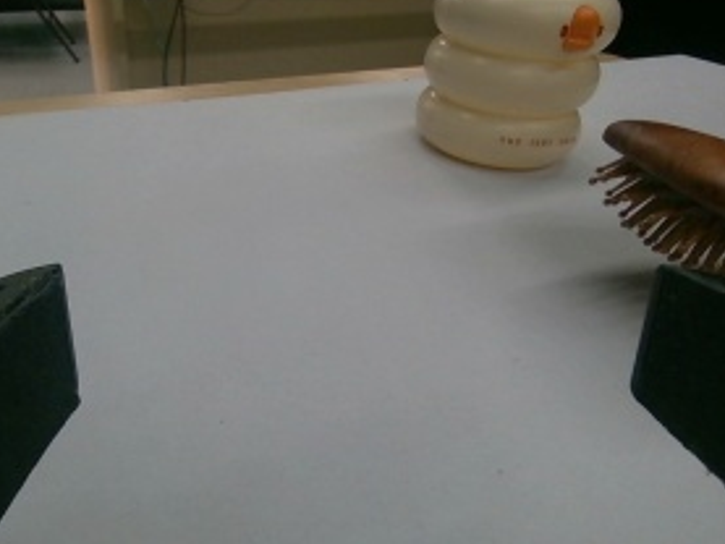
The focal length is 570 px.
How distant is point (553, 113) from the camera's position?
1.121 ft

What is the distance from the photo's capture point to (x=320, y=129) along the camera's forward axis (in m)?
0.392

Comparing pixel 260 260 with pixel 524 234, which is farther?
pixel 524 234

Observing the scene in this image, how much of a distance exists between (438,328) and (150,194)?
0.543 feet

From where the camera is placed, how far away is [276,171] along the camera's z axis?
12.95 inches

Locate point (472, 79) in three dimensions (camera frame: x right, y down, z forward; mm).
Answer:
(62, -110, 335)

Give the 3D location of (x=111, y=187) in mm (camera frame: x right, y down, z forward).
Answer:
(-134, -46, 290)

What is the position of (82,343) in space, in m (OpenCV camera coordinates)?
(-0.100, 0.026, 0.192)

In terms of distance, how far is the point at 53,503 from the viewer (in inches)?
5.58

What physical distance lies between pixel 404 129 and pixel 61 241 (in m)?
0.249

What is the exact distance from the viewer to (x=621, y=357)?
0.226 metres

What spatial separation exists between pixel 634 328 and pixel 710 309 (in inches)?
6.62

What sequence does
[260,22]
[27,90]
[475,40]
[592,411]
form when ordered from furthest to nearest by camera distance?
1. [27,90]
2. [260,22]
3. [475,40]
4. [592,411]

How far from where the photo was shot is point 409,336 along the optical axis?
22.0 centimetres

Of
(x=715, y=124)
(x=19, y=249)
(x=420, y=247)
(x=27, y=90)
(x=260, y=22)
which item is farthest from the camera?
(x=27, y=90)

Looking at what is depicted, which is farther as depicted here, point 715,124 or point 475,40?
point 715,124

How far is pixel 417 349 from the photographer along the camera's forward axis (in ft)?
0.702

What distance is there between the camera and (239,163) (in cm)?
33.3

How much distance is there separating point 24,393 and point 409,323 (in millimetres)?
167

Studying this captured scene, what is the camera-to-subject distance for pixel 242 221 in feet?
0.909

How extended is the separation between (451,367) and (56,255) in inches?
6.77

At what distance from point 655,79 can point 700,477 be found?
0.509 m

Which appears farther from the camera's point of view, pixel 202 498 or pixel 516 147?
pixel 516 147
